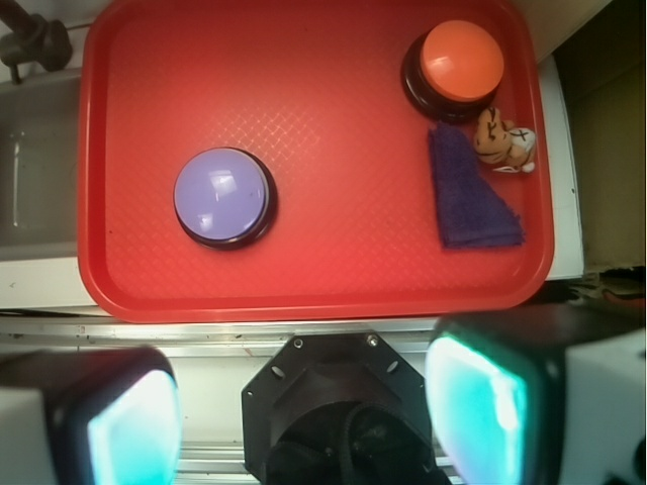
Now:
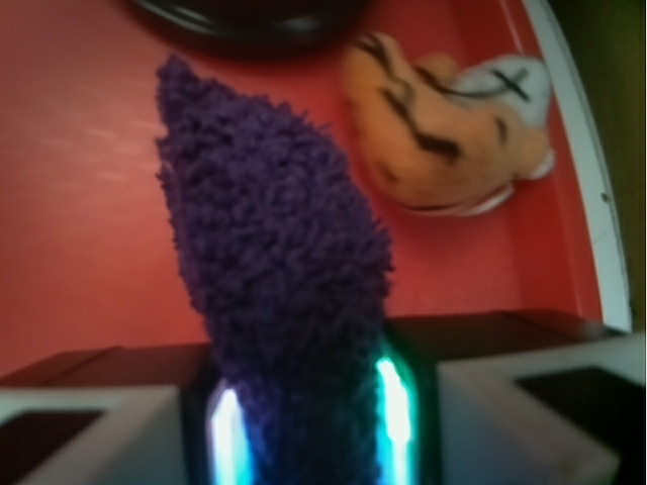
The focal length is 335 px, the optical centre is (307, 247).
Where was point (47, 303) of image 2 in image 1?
[373, 178]
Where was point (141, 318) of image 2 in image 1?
[397, 187]
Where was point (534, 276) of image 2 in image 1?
[526, 200]
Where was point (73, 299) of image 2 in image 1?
[380, 178]
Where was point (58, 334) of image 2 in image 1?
[374, 187]
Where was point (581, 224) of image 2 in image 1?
[545, 182]
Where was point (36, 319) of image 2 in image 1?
[369, 181]
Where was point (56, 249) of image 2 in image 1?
[377, 163]
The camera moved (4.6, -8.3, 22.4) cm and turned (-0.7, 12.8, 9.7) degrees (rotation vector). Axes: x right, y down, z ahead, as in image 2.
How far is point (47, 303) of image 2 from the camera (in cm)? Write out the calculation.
In image 1: (373, 178)
Lens distortion: too large to triangulate
Depth by eye ≈ 7.9 cm
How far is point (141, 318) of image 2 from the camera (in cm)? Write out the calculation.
In image 1: (397, 187)
Lens distortion: small
Without the rotation = (397, 187) rotated by (0.7, -12.8, -9.7) degrees = (309, 177)
Parallax in x = 309 - 141 = 168 px
Pixels from centre = 309 - 307 = 2 px
Depth = (focal length * move right - pixels from centre * move ahead) / parallax = (335 * 4.6 - 2 * 22.4) / 168 = (1541 - 44.8) / 168 = 1496.2 / 168 = 8.9 cm
